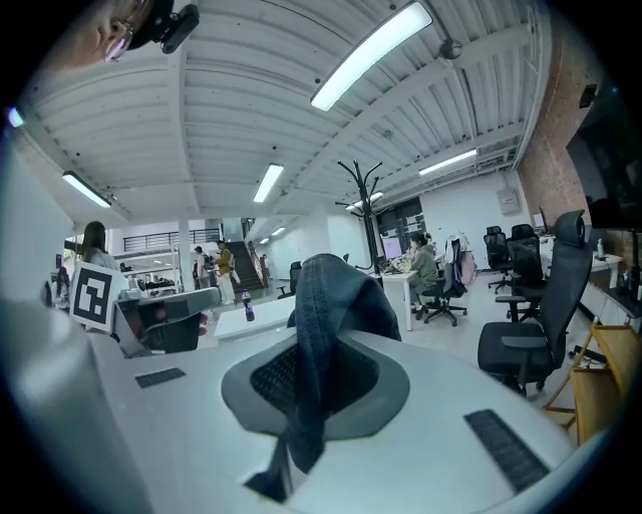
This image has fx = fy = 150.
pixel x=330, y=180 z distance from camera (m) ... 3.3
distance to pixel x=320, y=213 minus distance to the coat rack seen at x=369, y=230 (m) ... 3.5
